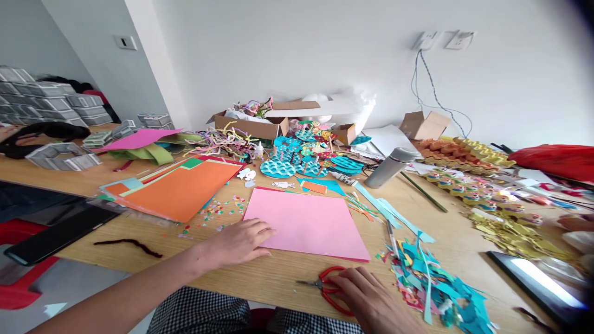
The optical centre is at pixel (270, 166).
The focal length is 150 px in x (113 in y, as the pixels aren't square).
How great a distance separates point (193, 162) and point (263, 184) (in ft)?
1.030

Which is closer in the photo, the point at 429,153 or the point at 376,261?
the point at 376,261

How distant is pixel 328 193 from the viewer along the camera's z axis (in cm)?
50.0

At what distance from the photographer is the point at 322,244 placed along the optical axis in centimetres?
33.2

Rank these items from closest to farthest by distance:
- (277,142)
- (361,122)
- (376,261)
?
1. (376,261)
2. (277,142)
3. (361,122)

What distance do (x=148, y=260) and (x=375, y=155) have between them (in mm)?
1012

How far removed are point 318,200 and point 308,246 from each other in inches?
6.87

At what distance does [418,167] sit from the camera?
2.454ft

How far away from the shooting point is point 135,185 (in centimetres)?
44.7

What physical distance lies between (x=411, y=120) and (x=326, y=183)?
37.09 inches

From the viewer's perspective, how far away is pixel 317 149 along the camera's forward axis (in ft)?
2.110

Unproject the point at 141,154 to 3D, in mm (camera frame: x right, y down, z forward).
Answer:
(-442, -56, 496)

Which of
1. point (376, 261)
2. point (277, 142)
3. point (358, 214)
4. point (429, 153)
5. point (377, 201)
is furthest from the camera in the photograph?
point (429, 153)

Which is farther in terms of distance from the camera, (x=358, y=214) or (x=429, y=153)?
(x=429, y=153)

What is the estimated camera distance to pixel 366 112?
2.991ft

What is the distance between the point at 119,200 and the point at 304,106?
0.942m

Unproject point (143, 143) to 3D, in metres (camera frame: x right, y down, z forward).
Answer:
(-0.436, -0.103, 0.494)

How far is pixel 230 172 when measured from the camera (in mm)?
534

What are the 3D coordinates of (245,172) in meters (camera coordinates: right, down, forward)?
(-0.096, 0.032, 0.546)

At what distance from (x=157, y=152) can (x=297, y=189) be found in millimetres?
528

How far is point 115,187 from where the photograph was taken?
429 mm

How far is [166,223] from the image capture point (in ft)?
1.140
